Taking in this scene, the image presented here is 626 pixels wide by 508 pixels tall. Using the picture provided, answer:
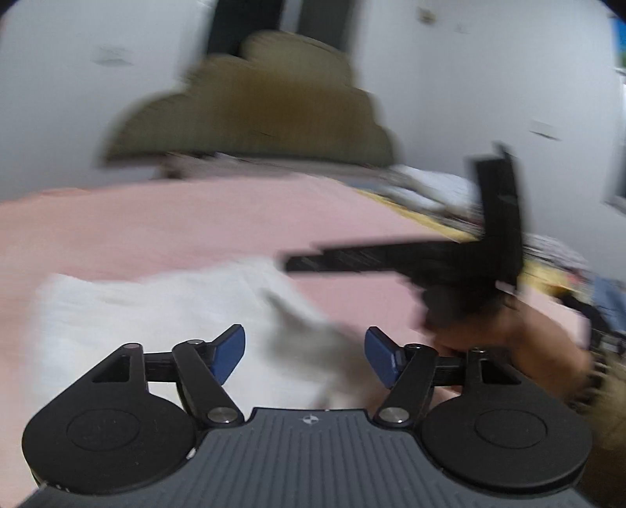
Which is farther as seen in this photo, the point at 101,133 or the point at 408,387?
the point at 101,133

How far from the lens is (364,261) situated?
0.19 metres

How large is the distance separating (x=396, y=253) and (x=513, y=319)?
0.10m

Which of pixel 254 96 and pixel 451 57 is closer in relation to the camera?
pixel 254 96

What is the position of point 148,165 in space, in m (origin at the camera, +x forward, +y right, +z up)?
(1.269, -0.831, 0.505)

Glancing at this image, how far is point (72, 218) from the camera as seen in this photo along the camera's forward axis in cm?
41.3

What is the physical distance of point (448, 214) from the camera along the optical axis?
0.99 meters

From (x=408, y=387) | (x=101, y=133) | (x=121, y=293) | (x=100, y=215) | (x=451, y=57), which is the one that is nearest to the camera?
(x=408, y=387)

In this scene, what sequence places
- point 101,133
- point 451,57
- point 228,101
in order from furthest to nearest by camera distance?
point 451,57
point 228,101
point 101,133

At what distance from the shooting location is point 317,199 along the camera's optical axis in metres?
0.75

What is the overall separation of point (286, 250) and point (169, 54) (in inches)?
53.89

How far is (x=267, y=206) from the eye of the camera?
0.64m

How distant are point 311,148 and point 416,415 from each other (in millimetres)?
1858

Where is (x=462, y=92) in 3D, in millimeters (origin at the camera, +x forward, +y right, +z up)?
(1709, 1165, 1307)

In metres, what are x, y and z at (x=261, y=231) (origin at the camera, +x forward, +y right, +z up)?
(0.514, -0.087, 0.057)

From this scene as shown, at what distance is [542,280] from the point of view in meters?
0.62

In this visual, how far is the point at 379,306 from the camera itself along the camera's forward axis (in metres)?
0.36

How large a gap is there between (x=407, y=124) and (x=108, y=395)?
2522 mm

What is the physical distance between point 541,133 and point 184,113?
86.72 inches

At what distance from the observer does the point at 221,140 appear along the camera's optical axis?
1.41m

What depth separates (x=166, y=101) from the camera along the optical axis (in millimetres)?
1143

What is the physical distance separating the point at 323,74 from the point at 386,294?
1674 millimetres

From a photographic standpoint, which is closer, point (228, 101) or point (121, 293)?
point (121, 293)
